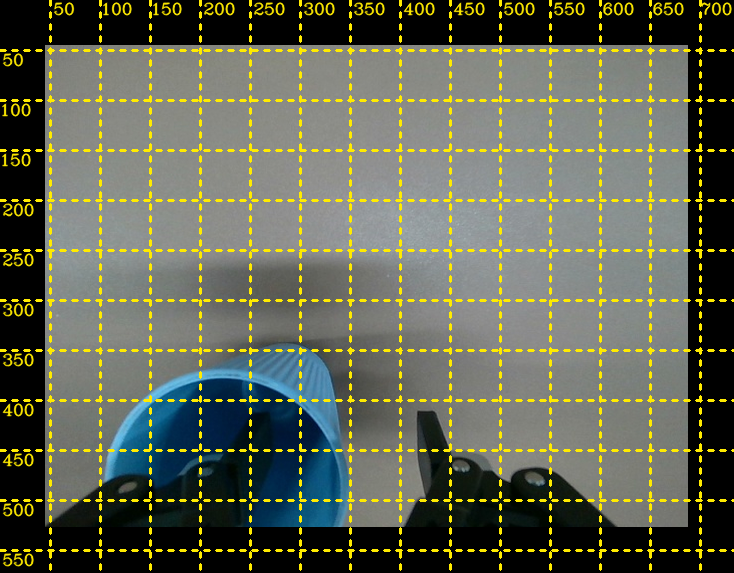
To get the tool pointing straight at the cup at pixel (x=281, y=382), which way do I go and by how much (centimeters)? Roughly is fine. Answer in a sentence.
The planar move that aligns the end effector with the cup at pixel (x=281, y=382) is 2 cm left and 3 cm up.
